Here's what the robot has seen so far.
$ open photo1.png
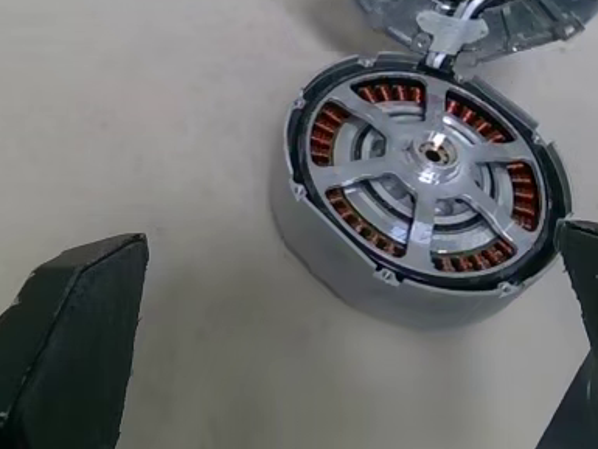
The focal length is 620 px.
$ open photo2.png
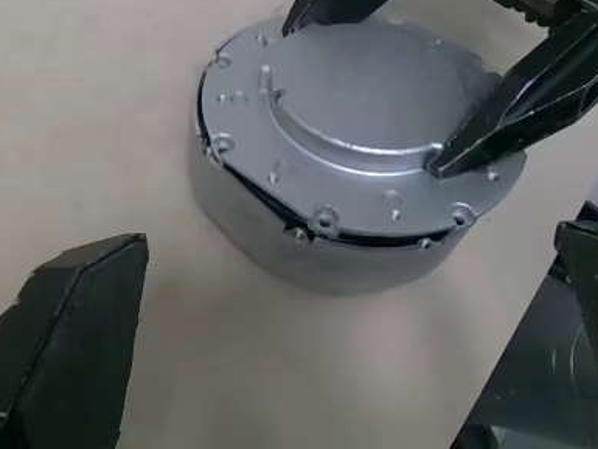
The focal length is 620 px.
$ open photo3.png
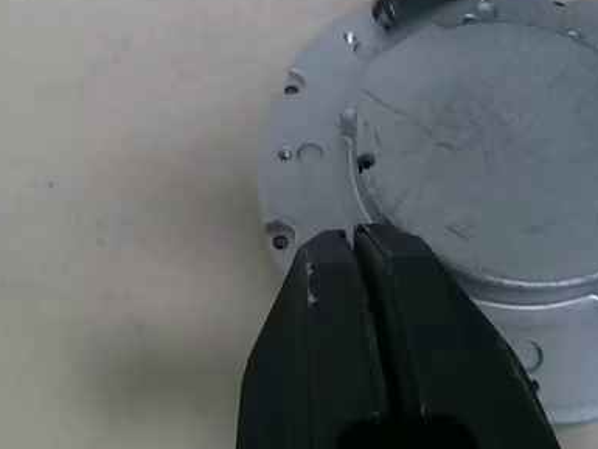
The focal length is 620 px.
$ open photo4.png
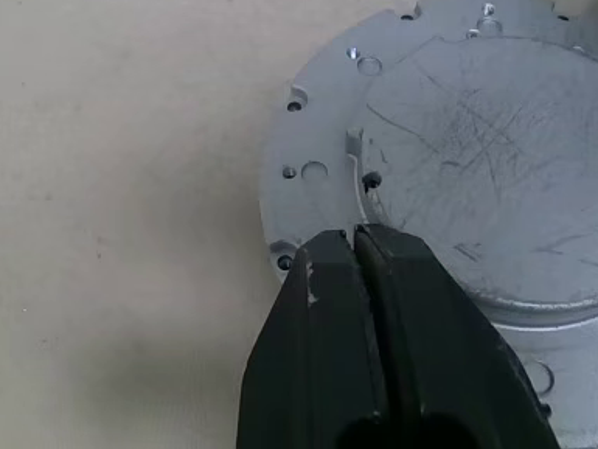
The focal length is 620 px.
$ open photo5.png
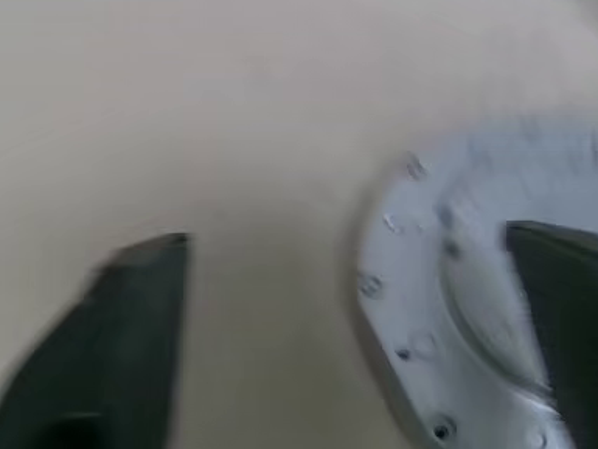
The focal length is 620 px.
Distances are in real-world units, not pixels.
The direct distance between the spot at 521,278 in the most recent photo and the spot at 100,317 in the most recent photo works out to 6.7 cm.
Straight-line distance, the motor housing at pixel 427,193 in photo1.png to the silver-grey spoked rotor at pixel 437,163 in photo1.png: 1.2 cm.
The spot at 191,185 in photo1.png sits 17.9 cm from the camera.
